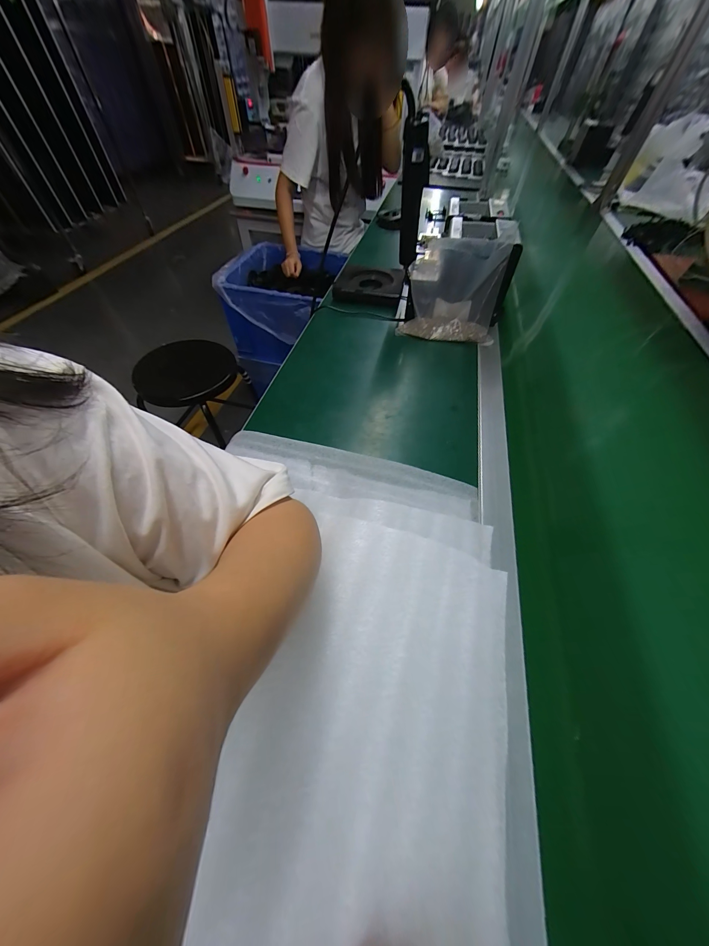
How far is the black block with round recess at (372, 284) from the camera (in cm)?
70.3
